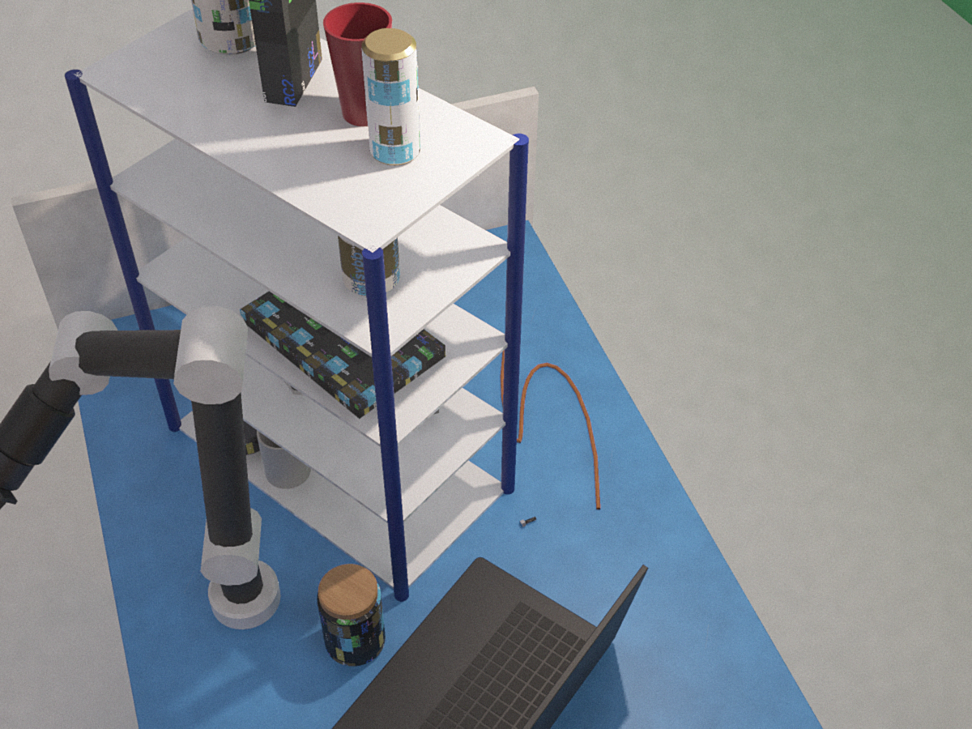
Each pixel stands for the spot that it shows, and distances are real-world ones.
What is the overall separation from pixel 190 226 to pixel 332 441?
35.1 centimetres

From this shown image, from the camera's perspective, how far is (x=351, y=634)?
150.9 centimetres

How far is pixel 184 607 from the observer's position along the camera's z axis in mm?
1631

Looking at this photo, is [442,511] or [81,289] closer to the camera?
[442,511]

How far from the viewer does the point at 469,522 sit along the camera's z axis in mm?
1719

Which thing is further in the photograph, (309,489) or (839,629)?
(839,629)

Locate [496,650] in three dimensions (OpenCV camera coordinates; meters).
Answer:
(0.013, 0.369, 1.578)

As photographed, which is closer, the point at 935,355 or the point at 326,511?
the point at 326,511

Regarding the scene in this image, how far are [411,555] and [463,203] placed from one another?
0.67 metres

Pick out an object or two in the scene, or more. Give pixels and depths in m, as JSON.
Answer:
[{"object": "jar", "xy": [351, 615], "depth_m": 1.482}]

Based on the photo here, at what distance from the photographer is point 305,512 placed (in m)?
1.73

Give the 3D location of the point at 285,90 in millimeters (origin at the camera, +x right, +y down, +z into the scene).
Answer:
(-216, -295, 1319)

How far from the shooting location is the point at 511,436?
1658 mm

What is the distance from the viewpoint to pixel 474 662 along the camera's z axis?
61.66 inches

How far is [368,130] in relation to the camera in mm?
1307

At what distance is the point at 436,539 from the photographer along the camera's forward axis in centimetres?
170.0

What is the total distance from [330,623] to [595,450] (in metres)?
0.50

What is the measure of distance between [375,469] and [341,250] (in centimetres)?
37.0
